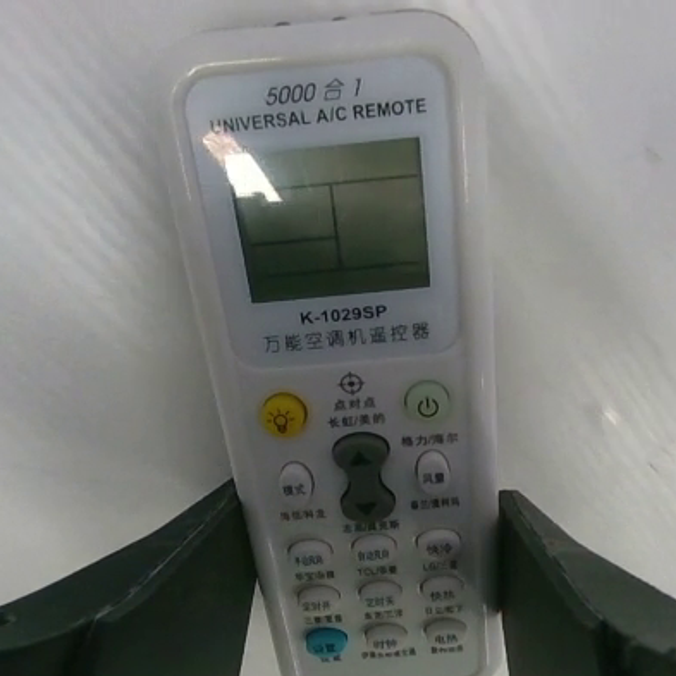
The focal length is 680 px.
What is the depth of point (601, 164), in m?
0.127
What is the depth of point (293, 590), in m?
0.132
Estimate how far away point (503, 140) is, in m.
0.123
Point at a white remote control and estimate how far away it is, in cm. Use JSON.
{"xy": [324, 147], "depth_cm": 9.9}
